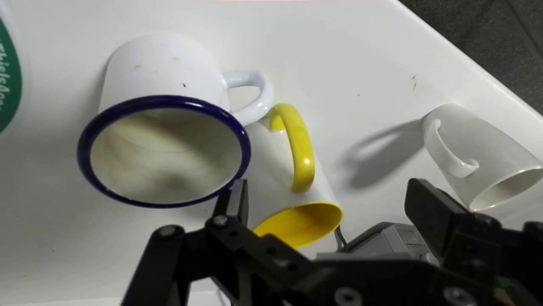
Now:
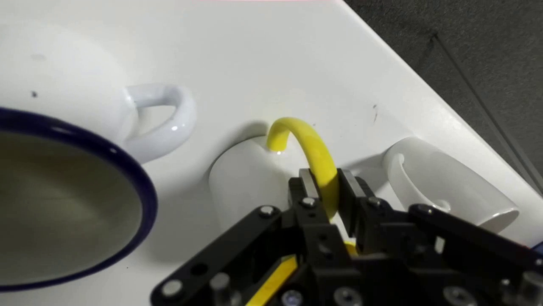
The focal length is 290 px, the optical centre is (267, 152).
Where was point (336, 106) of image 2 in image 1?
[378, 79]
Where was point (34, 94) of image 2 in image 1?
[184, 85]
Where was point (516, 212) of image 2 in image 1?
[542, 170]
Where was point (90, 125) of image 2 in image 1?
[215, 103]
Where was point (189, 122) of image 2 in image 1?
[270, 98]
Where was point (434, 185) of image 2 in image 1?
[466, 147]
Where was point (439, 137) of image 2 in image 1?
[478, 103]
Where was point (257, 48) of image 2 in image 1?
[313, 36]
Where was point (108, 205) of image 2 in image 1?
[210, 158]
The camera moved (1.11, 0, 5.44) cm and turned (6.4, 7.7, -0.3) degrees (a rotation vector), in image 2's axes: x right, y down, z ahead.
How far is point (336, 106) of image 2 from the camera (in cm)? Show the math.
Same point in image 1: (378, 79)
Lens distortion: small
Corrected for the turn = (378, 79) rotated by (-6.4, -7.7, 0.3) degrees = (334, 115)
Disparity in y = 115 - 106 = 9 px, too small to triangulate
Estimated depth ≈ 22.7 cm
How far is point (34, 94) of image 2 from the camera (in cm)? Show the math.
Same point in image 1: (184, 85)
Lens distortion: small
Corrected for the turn = (184, 85) rotated by (-6.4, -7.7, 0.3) degrees = (142, 115)
Disparity in x = 142 - 34 = 108 px
Pixels from centre = 142 - 267 = -125 px
Depth = (focal length · move right - pixels from centre · move ahead) / disparity = (290 · 1.11 - (-125) · 5.44) / 108 = (321.9 - (-680)) / 108 = 1001.9 / 108 = 9.3 cm
